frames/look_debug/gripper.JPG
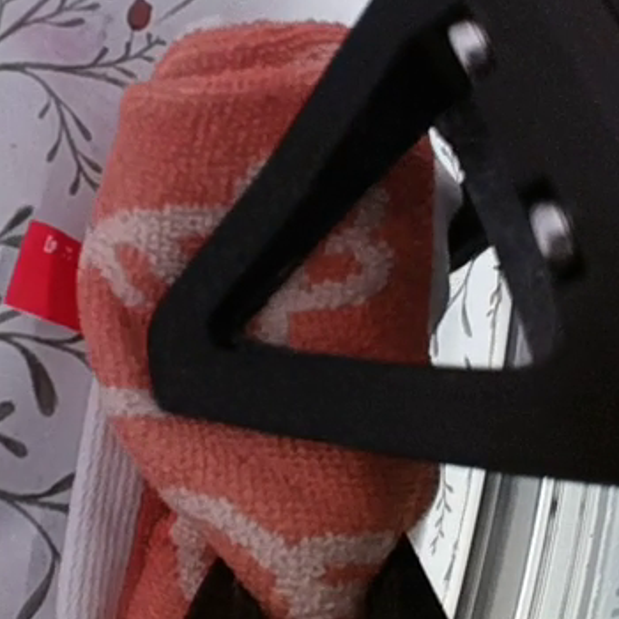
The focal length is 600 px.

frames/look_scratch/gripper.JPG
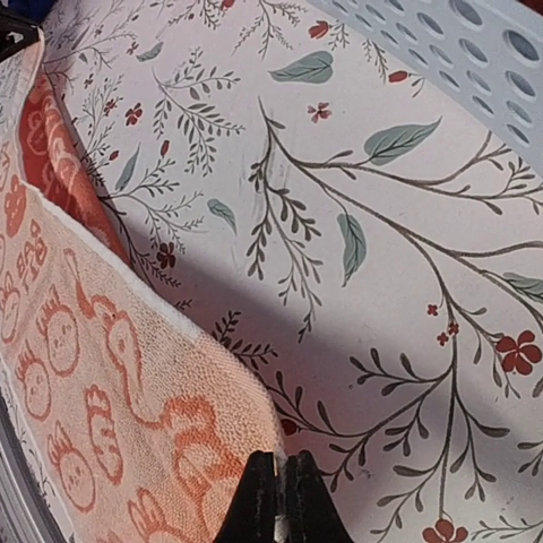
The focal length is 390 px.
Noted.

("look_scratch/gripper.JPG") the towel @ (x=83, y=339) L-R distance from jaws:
left: 4.7 inches
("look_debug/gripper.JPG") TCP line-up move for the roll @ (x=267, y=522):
left: 0.2 inches, then up: 1.0 inches
